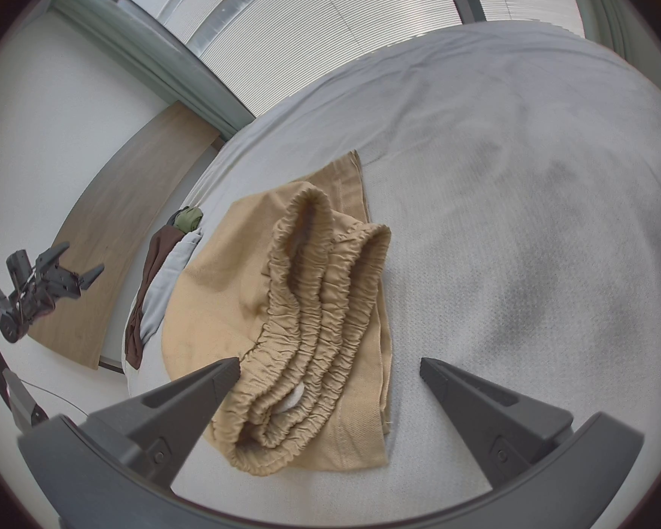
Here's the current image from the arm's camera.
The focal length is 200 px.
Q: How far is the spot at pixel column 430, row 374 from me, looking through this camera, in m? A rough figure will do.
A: I'd estimate 0.08 m.
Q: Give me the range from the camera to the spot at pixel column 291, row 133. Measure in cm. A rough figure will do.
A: The camera is 37 cm from the spot at pixel column 291, row 133.
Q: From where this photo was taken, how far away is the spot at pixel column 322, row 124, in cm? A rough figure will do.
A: I'd say 30 cm.
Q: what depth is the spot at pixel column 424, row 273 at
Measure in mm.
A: Looks like 106 mm.
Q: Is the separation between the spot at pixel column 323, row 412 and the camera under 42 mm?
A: Nope
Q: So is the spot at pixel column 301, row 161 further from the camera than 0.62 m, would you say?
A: Nope
